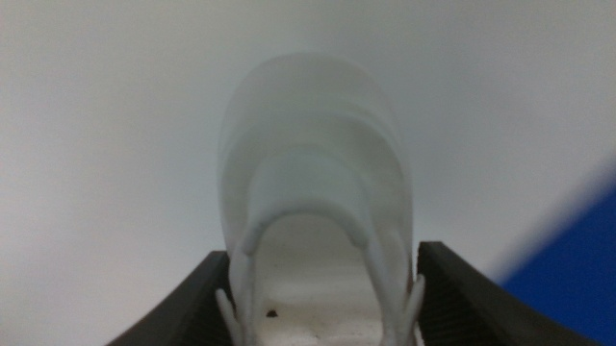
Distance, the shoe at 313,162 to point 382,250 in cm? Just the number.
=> 6.4
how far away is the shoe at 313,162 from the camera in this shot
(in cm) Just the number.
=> 12.7
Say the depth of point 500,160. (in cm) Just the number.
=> 19.5
